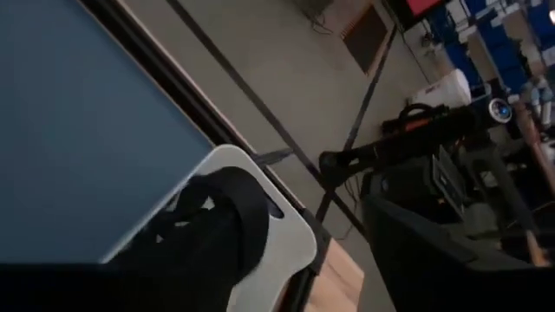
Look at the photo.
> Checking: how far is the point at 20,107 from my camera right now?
214 millimeters.
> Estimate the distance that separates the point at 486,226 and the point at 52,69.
4086 millimeters.
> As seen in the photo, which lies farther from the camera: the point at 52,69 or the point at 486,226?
The point at 486,226.
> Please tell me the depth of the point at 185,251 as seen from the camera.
62 millimeters.
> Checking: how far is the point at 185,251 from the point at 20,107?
242 millimeters.
